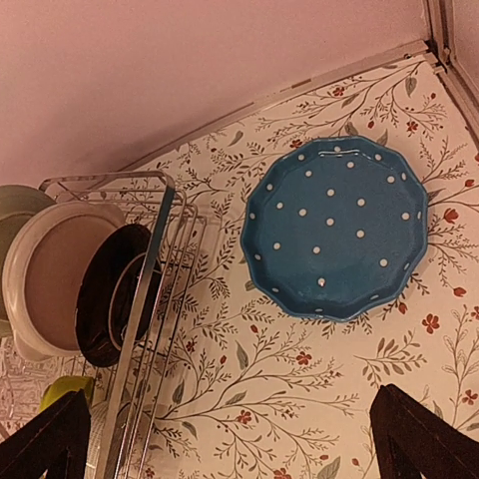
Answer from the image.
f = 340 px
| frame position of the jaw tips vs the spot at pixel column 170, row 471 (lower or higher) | higher |
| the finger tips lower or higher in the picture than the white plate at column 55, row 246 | lower |
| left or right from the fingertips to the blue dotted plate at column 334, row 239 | right |
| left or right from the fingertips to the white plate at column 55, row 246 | left |
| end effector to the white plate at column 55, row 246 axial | 9 inches |
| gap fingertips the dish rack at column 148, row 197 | 18 inches |
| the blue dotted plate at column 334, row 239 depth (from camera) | 13 inches |
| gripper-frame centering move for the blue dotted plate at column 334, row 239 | 4 inches right, 2 inches down |
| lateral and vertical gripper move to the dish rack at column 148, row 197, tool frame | 5 inches left, 3 inches down |
